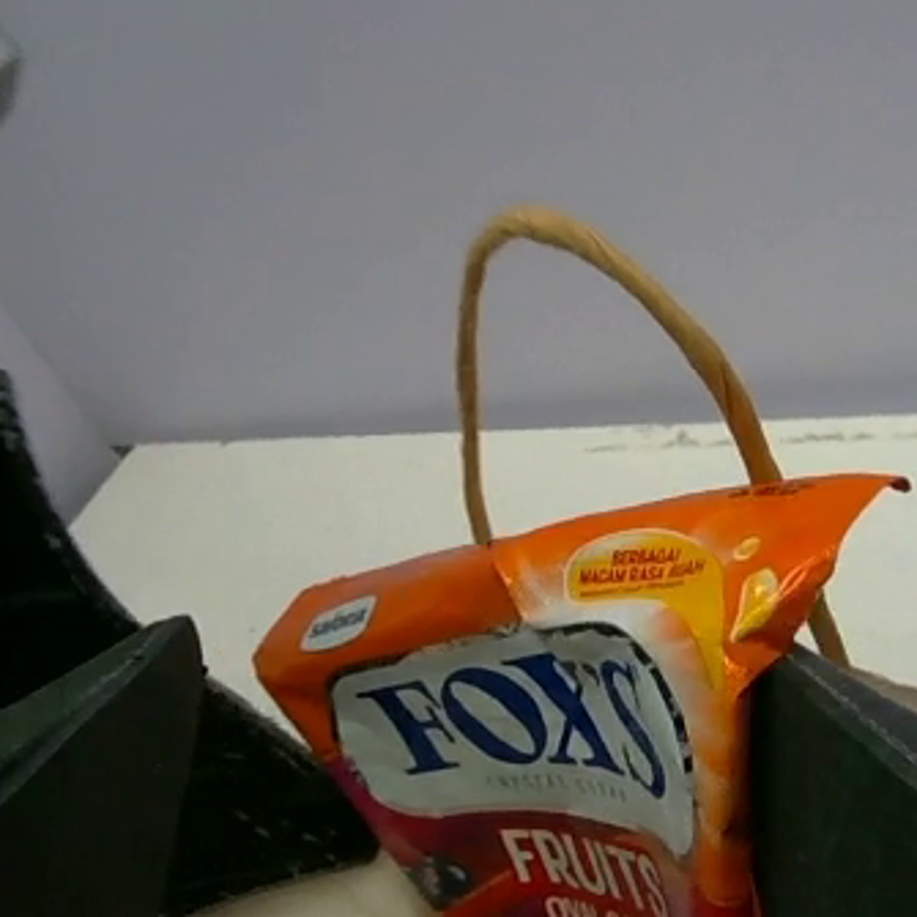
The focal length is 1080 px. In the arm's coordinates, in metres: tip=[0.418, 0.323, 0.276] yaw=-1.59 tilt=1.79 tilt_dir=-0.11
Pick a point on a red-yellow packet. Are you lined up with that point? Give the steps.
Red-yellow packet: at (518, 704)
Where the gripper would land if lowered straight down: (482, 694)
Error right in the image ≈ 0.005 m
Error up in the image ≈ -0.002 m
Image right, in the arm's axes = (cos(yaw), sin(yaw)) = (cos(-1.59), sin(-1.59)) = (-0.019, -1.000)
Image up, in the arm's axes = (-sin(yaw), cos(yaw)) = (1.000, -0.019)
Move = error right * image right + error up * image up = 0.005 * (-0.019, -1.000) + (-0.002) * (1.000, -0.019) = (-0.002, -0.005) m
Goal = tip + move = (0.418, 0.323) + (-0.002, -0.005) = (0.416, 0.318) m
Length of the move = sqrt((-0.002)^2 + (-0.005)^2) = 0.005 m
Lined up (within 0.02 m)? 0.005 < 0.02, so yes
